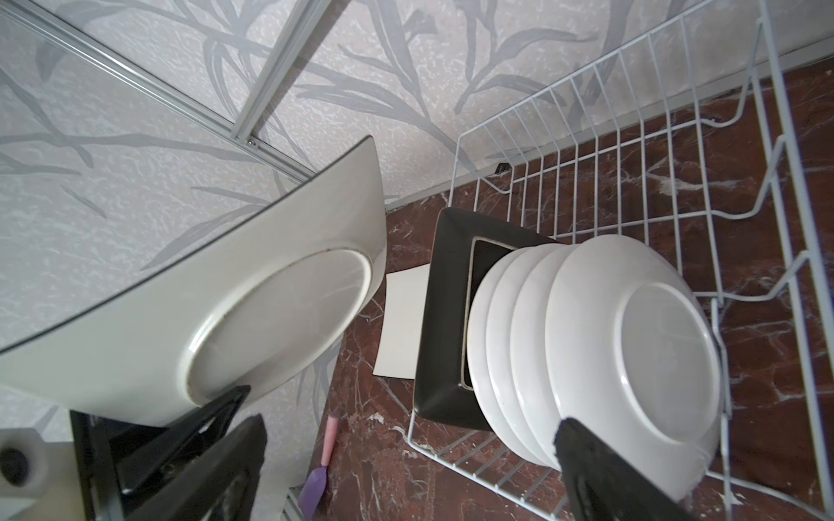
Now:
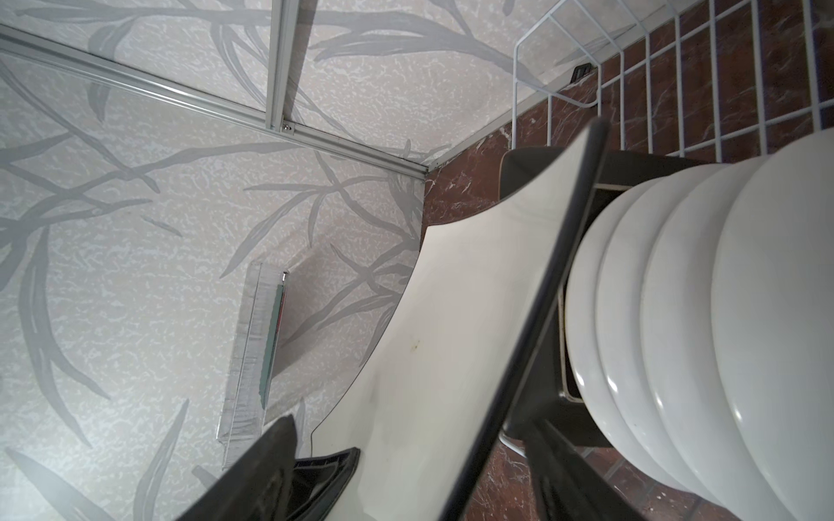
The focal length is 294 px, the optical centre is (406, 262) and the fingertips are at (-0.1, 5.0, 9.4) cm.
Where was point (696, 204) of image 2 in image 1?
[547, 262]
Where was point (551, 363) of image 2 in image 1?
[455, 361]
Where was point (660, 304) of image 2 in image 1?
[521, 318]
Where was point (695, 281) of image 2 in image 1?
[540, 306]
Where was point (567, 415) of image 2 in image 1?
[463, 404]
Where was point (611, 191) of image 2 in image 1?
[505, 249]
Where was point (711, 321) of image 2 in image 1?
[544, 326]
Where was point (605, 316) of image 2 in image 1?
[492, 326]
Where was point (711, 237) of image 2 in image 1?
[550, 281]
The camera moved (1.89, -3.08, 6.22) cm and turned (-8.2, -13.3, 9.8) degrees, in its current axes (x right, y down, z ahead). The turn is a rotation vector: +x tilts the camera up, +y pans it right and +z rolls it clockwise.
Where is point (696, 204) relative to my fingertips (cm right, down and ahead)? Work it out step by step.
In image 1: (547, 262)
Lens distortion: small
With the camera's turn undone = (547, 262) rotated by (8.2, 13.3, -9.8) degrees = (640, 181)
Parallax in x = 640 - 696 = -56 px
Pixels from centre = 640 - 406 = 234 px
Depth = (focal length · move right - pixels from centre · move ahead) / parallax = (294 · 1.89 - 234 · 6.22) / (-56) = (555.66 - 1455.48) / (-56) = -899.82 / (-56) = 16.1 cm
Right of the camera ≈ 15.9 cm
Down from the camera ≈ -3.0 cm
Offset = (right, down, depth) - fingertips = (15.9, -3.0, 16.1) - (-0.1, 5.0, 9.4) = (16.0, -8.0, 6.7) cm
Between the fingers? no
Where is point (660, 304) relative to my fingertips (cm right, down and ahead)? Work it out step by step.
In image 1: (521, 318)
Lens distortion: small
With the camera's turn undone = (521, 318) rotated by (8.2, 13.3, -9.8) degrees = (612, 251)
Parallax in y = 251 - 304 = -53 px
Pixels from centre = 251 - 262 = -11 px
Depth = (focal length · move down - pixels from centre · move ahead) / parallax = (294 · (-3.08) - (-11) · 6.22) / (-53) = (-905.52 - (-68.42)) / (-53) = -837.1 / (-53) = 15.8 cm
Right of the camera ≈ 13.7 cm
Down from the camera ≈ 2.1 cm
Offset = (right, down, depth) - fingertips = (13.7, 2.1, 15.8) - (-0.1, 5.0, 9.4) = (13.8, -2.9, 6.4) cm
Between the fingers? no
